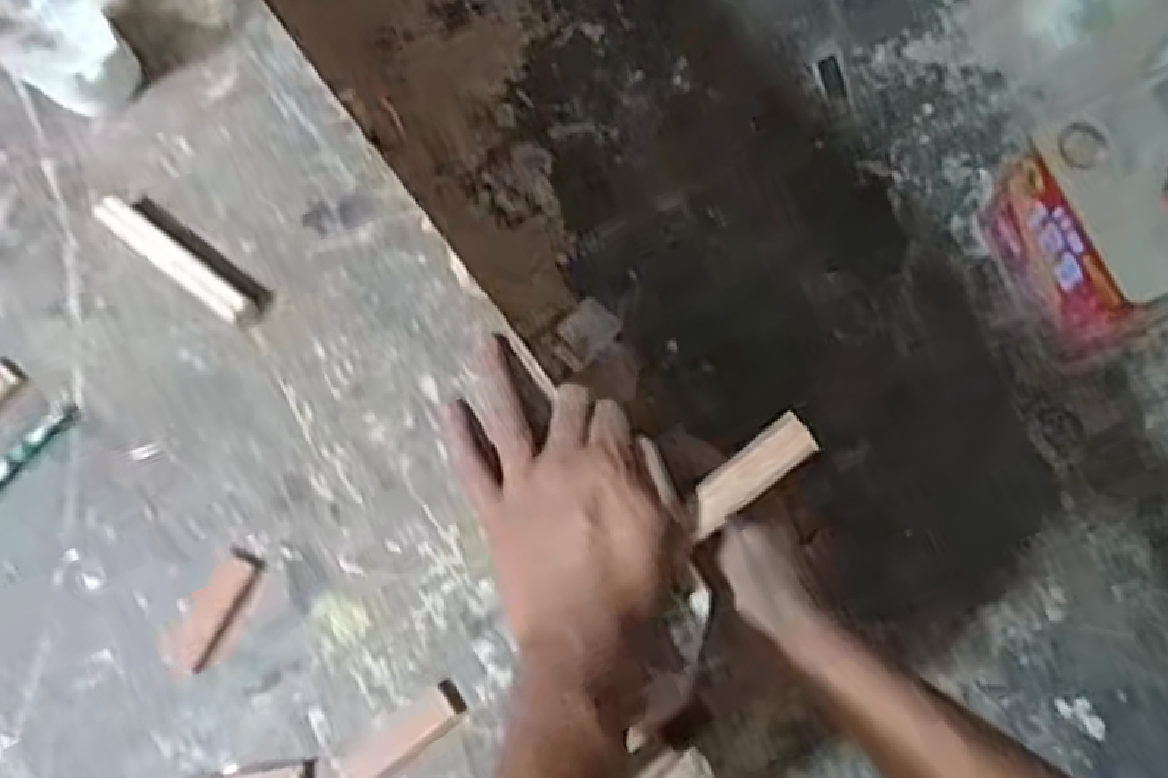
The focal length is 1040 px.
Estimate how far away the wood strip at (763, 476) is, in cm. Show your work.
Opposite edges: (693, 519), (810, 429)
Actual span: about 7.0 cm
Span in pixels = sqrt((810 - 693)^2 + (519 - 429)^2) = 148 px
Distance from the camera = focal length * actual span / span in pixels = 1040 * 7.0 / 148 = 49.2 cm
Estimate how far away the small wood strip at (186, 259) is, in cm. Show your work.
Opposite edges: (100, 199), (252, 319)
Actual span: about 9.9 cm
Span in pixels = sqrt((252 - 100)^2 + (319 - 199)^2) = 194 px
Distance from the camera = focal length * actual span / span in pixels = 1040 * 9.9 / 194 = 53.1 cm
